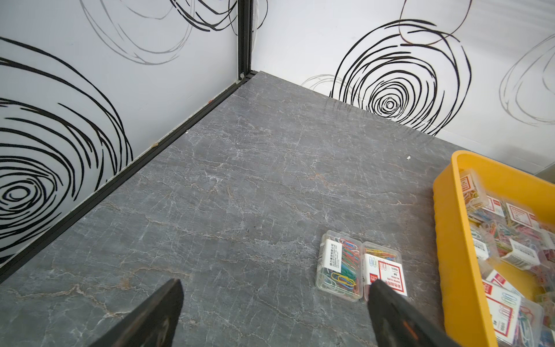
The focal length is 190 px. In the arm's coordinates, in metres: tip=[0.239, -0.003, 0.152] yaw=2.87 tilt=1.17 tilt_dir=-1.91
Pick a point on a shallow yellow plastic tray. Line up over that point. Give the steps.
Shallow yellow plastic tray: at (469, 327)
Going straight down, the gripper lands at: (252, 319)
Offset right in the image ≈ 0.210 m
Offset up in the image ≈ -0.008 m
Image right, in the arm's axes = (cos(yaw), sin(yaw)) = (cos(2.87), sin(2.87)) = (-0.963, 0.268)
Image up, in the arm's axes = (-sin(yaw), cos(yaw)) = (-0.268, -0.963)
Move = offset right · image right + offset up · image up = 0.210 · (-0.963, 0.268) + (-0.008) · (-0.268, -0.963) = (-0.200, 0.064) m
Target = tip + move = (0.239, -0.003) + (-0.200, 0.064) = (0.039, 0.061) m
Length of the move = √((-0.200)² + 0.064²) = 0.210 m
Lined up already (within 0.02 m)? 0.210 ≥ 0.02, so no
